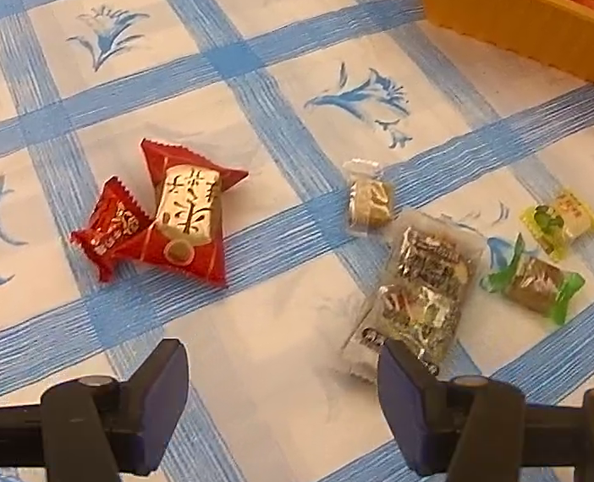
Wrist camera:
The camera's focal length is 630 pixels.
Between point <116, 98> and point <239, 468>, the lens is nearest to point <239, 468>.
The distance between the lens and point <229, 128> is 32.8 centimetres.
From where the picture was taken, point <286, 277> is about 28.6 centimetres away.
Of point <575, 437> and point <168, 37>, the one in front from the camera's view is point <575, 437>.
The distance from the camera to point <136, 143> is 31.7 centimetres.
